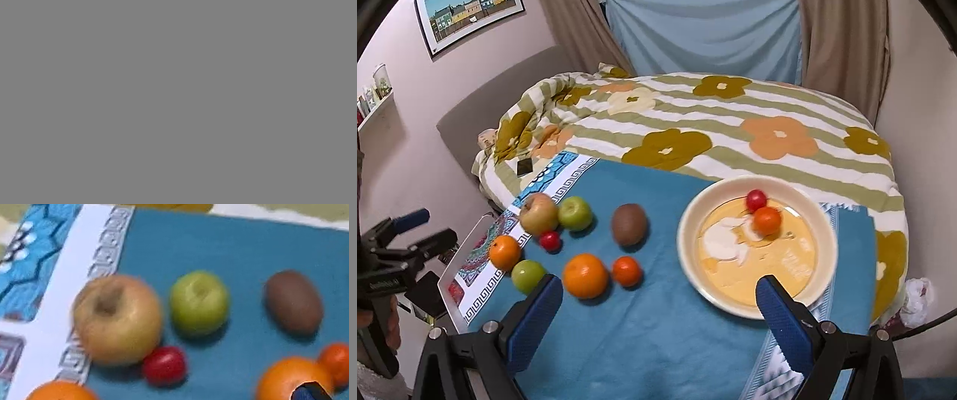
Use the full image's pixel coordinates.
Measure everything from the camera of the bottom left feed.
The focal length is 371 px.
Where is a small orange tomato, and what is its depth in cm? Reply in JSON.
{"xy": [337, 362], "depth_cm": 25.8}
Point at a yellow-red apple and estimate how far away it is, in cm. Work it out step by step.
Location: (118, 319)
Opposite edges: (118, 274), (118, 366)
Apparent span = 366 - 274 = 92 px
True span ~ 7.0 cm
Distance = focal length * true span / apparent span = 371 * 7.0 / 92 = 28.2 cm
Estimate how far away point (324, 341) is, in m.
0.303
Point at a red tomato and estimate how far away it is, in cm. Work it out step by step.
Location: (164, 365)
Opposite edges: (141, 366), (188, 366)
Apparent span = 188 - 141 = 47 px
True span ~ 3.6 cm
Distance = focal length * true span / apparent span = 371 * 3.6 / 47 = 28.4 cm
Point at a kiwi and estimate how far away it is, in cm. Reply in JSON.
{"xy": [292, 303], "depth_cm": 29.7}
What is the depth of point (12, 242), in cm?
40.9
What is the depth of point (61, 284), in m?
0.365
